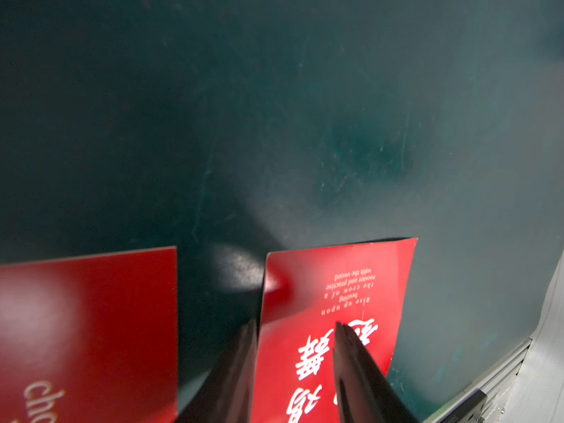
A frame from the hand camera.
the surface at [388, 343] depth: 15 centimetres
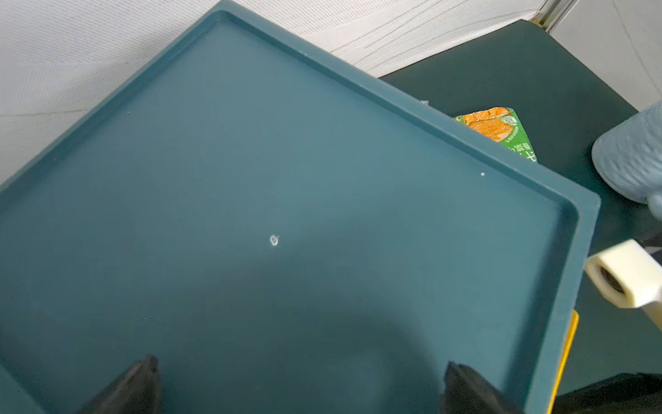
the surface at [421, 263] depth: 12 centimetres
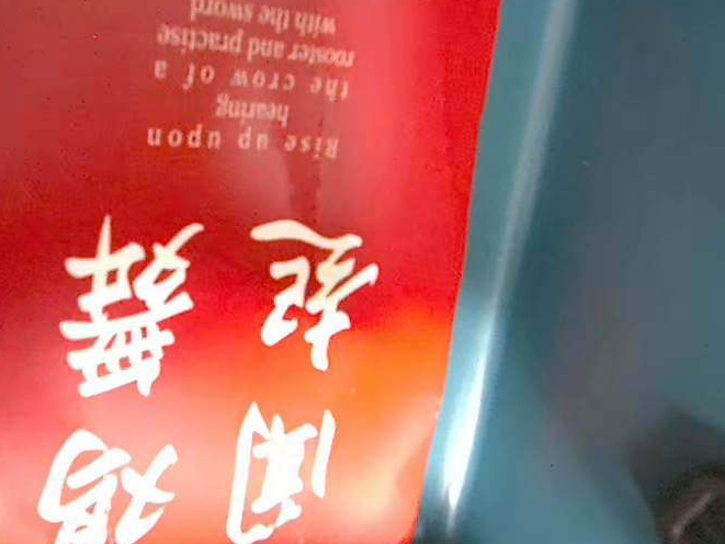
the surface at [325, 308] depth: 12 centimetres
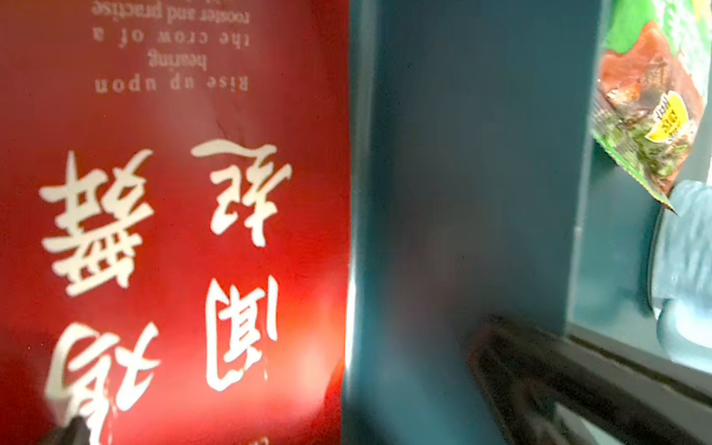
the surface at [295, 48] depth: 12 centimetres
